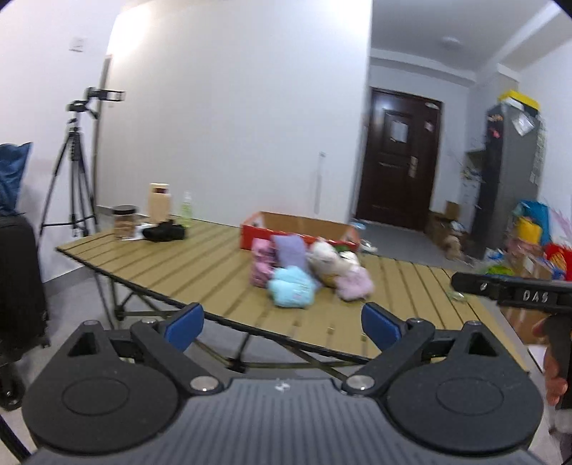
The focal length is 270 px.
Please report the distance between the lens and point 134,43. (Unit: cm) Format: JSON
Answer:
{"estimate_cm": 205.3}
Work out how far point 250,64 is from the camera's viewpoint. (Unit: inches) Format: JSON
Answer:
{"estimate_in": 70.8}
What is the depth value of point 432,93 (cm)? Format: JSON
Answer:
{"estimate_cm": 315.8}
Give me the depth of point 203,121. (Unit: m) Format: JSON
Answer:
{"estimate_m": 2.039}
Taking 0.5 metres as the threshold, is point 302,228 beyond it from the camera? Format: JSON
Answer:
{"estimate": true}
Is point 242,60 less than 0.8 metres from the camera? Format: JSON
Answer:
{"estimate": false}
